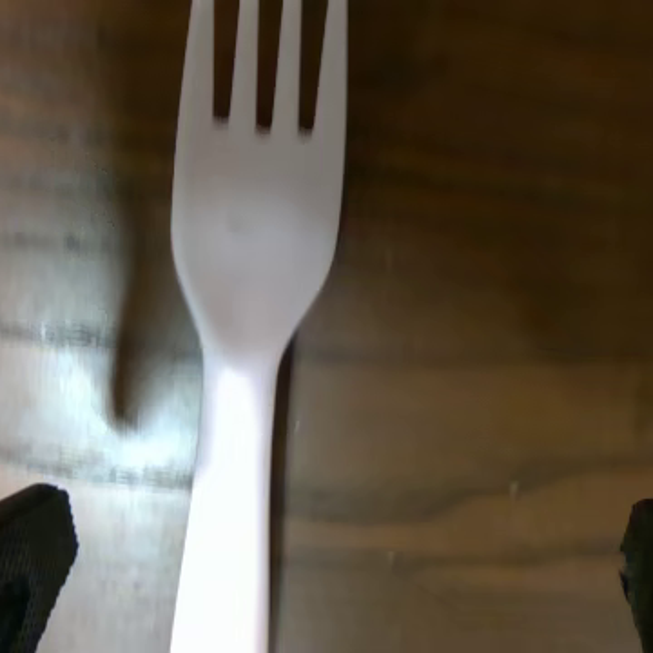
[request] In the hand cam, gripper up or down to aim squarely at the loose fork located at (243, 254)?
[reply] Up
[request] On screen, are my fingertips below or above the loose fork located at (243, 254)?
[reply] Below
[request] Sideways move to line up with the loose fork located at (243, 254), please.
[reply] Left by 1.6 centimeters
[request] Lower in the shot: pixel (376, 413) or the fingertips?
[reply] The fingertips
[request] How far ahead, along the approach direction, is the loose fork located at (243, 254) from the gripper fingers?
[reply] 1.9 centimeters
